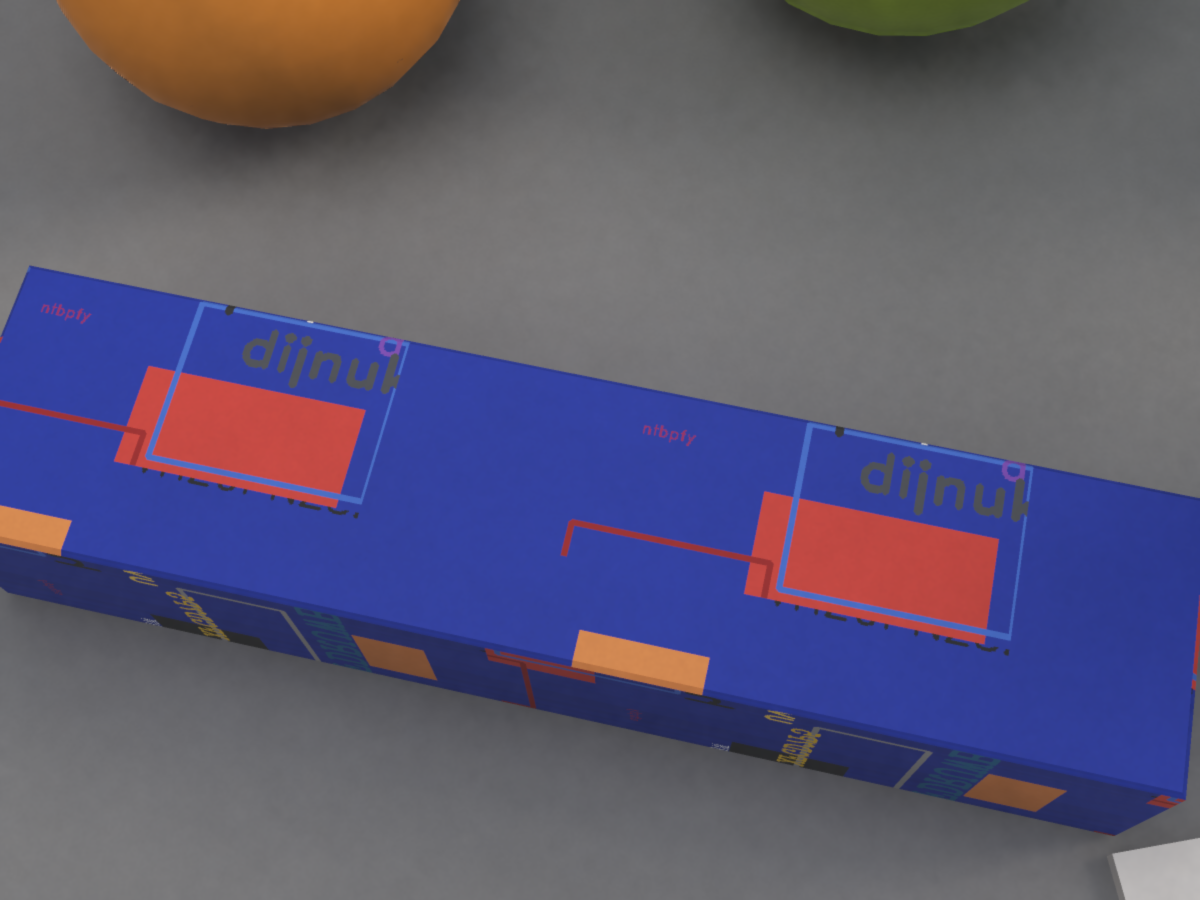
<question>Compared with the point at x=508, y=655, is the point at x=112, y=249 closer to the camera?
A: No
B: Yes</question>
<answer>A</answer>
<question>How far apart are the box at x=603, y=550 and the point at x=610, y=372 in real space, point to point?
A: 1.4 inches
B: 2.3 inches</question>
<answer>B</answer>
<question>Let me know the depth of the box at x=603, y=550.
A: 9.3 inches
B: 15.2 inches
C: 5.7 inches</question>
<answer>A</answer>
